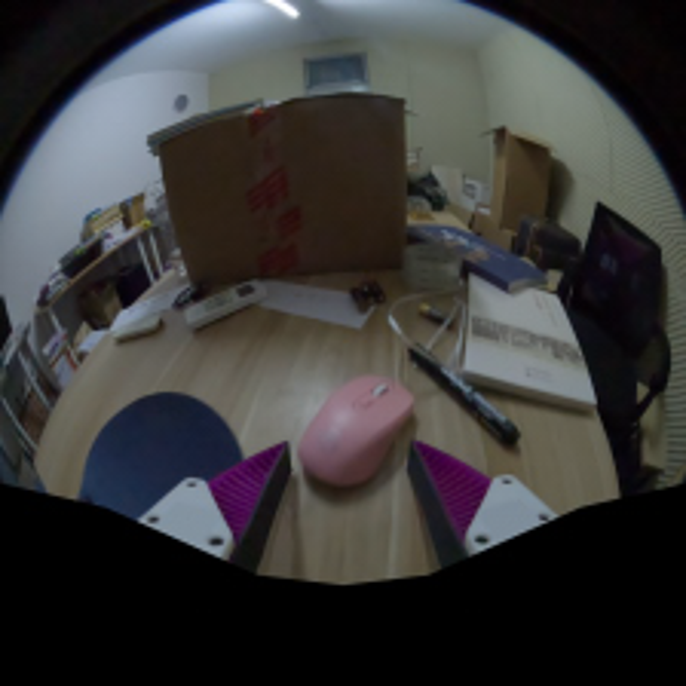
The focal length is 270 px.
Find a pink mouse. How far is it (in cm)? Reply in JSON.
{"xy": [347, 439], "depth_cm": 17.6}
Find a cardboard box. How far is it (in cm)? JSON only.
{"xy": [304, 185], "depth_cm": 35.8}
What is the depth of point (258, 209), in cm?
37.8
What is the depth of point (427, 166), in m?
2.953
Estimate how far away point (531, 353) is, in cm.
25.0
